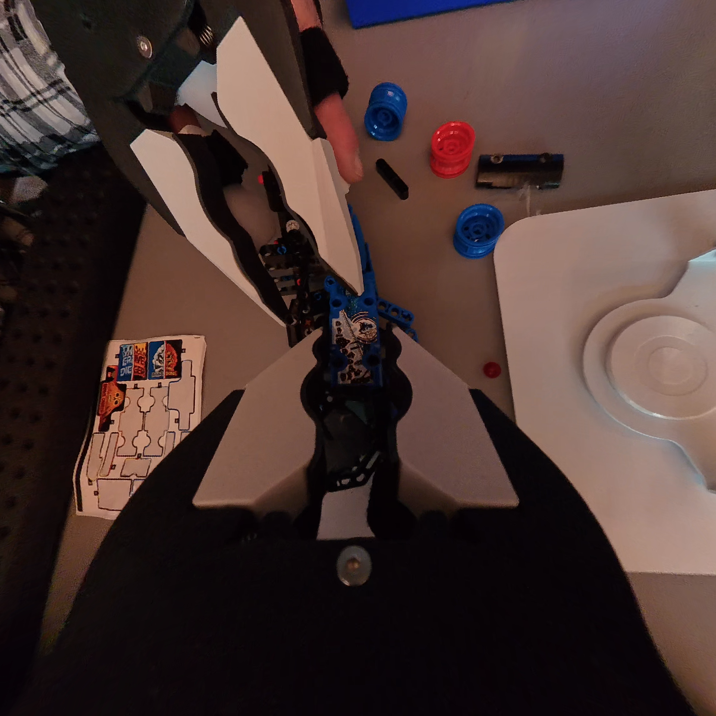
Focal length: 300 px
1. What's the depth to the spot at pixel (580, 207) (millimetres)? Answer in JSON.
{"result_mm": 213}
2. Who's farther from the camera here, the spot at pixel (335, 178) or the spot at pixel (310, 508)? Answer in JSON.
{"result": "spot at pixel (310, 508)"}
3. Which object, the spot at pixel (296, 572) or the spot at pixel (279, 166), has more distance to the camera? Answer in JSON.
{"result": "spot at pixel (279, 166)"}
